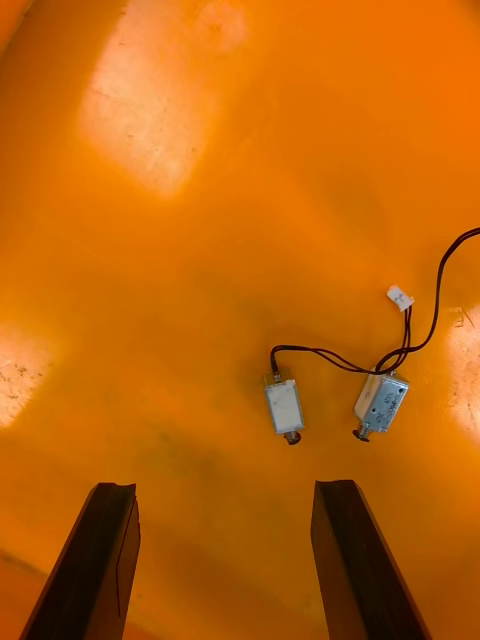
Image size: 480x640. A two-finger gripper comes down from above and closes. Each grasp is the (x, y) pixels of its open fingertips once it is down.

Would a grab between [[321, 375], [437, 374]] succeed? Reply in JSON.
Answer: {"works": true}

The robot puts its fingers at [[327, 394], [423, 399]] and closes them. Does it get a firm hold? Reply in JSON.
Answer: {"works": true}

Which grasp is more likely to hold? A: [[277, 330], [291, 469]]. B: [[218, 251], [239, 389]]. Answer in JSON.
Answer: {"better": "A", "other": "slips"}

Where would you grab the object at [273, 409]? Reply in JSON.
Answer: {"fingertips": [[240, 416], [328, 392]]}

